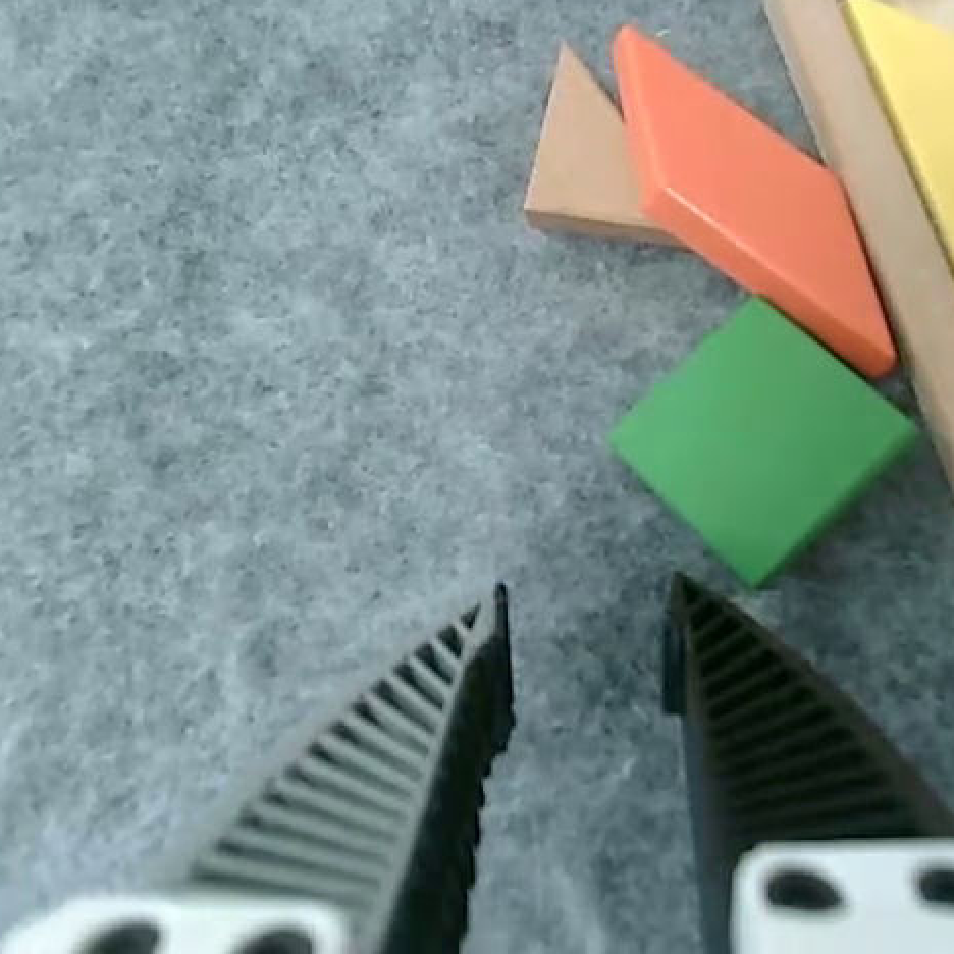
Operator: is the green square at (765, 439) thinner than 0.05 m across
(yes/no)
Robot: Yes.
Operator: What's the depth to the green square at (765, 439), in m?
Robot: About 0.135 m.
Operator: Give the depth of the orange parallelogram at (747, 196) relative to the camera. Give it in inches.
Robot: About 5.8 in.
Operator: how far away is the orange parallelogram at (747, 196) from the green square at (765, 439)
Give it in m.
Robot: About 0.040 m.
